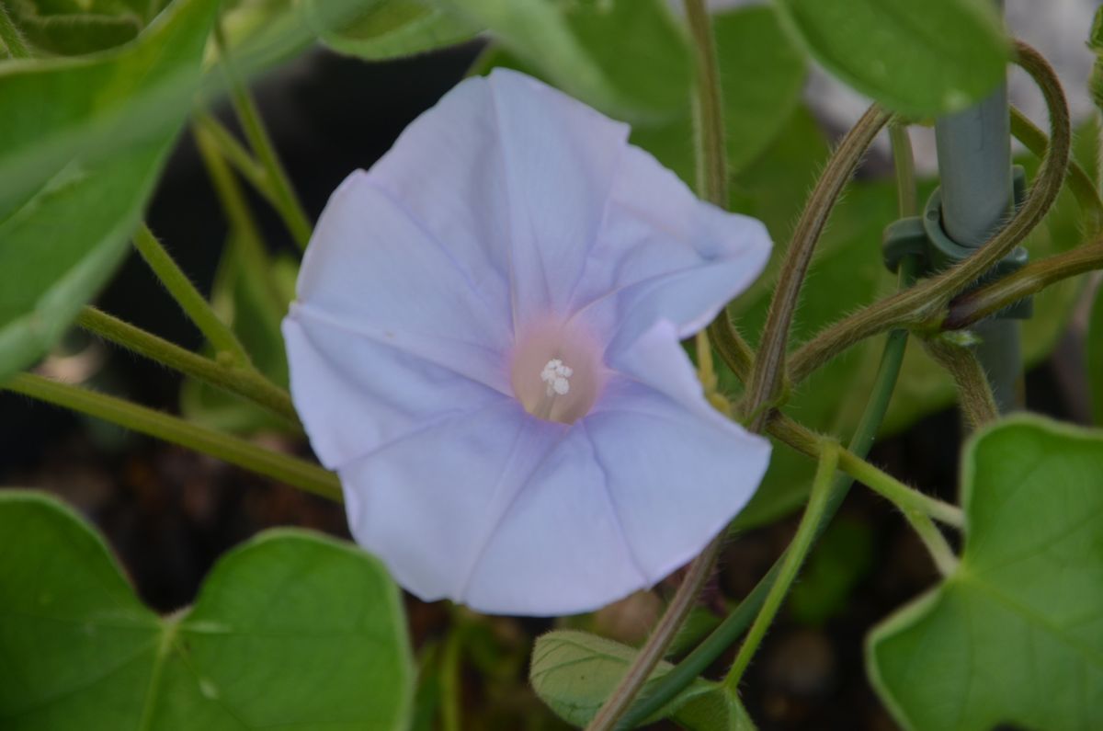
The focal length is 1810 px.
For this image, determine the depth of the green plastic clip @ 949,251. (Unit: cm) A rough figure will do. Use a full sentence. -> From the lens, the green plastic clip @ 949,251 is about 30 centimeters away.
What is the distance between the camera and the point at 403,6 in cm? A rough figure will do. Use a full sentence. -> From the lens, the point at 403,6 is about 28 centimeters away.
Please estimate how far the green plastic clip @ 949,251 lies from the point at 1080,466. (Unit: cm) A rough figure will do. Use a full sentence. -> The estimated distance from the point at 1080,466 to the green plastic clip @ 949,251 is 5 centimeters.
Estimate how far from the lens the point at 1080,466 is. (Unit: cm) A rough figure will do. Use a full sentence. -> Along the camera's viewing axis, the point at 1080,466 is 26 centimeters out.
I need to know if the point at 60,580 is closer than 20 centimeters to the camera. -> no
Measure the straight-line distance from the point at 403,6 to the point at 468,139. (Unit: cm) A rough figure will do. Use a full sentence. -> The 3D distance between the point at 403,6 and the point at 468,139 comes to 3 centimeters.
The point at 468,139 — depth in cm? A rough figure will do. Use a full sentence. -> The depth at the point at 468,139 is 27 centimeters.
